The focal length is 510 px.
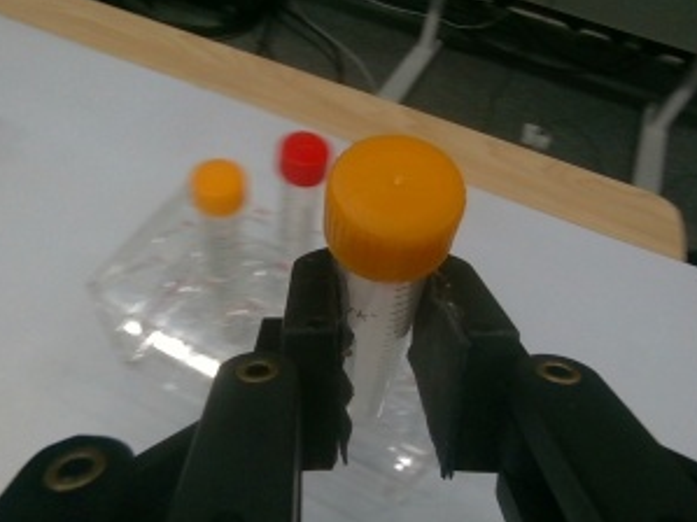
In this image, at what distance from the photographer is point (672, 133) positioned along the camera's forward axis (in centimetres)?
159.3

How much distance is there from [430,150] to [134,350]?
0.242m

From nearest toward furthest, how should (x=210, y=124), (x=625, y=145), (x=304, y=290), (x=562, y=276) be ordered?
(x=304, y=290), (x=562, y=276), (x=210, y=124), (x=625, y=145)

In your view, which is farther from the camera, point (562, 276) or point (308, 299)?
point (562, 276)

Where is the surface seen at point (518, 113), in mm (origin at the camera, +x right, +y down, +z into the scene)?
(510, -445, 1547)

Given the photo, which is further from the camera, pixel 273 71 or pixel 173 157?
pixel 273 71

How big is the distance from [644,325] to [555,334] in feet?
0.203

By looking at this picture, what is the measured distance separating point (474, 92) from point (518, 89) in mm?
158

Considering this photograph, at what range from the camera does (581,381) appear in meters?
0.070

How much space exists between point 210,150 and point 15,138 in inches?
5.40

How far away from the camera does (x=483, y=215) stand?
0.365 meters

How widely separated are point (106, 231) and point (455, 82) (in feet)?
4.897

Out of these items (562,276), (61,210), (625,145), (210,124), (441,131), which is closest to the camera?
(61,210)

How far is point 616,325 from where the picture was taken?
0.320 m

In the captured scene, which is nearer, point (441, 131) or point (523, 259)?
point (523, 259)

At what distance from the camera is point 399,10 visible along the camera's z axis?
1.844m

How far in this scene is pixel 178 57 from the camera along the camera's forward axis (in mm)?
470

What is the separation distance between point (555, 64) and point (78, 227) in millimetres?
1816

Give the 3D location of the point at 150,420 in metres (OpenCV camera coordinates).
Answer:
(-0.097, 0.078, 0.243)

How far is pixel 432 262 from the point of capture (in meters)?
0.064

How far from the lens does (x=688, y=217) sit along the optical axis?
1.351 m

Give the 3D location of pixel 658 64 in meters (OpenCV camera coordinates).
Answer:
(1.107, -0.705, 1.853)

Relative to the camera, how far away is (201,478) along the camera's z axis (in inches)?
2.03
